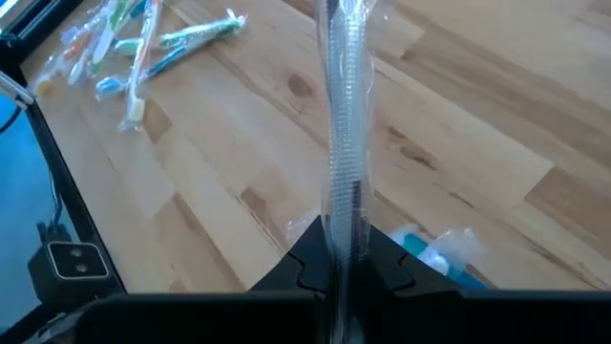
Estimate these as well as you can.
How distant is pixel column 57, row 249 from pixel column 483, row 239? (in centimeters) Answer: Straight line: 34 cm.
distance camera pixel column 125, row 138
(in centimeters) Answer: Roughly 35 cm from the viewpoint.
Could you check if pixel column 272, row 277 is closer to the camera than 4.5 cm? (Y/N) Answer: N
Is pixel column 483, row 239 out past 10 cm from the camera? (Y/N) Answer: Y
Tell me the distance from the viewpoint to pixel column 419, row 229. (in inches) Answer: Somewhere near 9 in.
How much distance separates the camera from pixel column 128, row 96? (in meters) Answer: It's 0.37 m away.
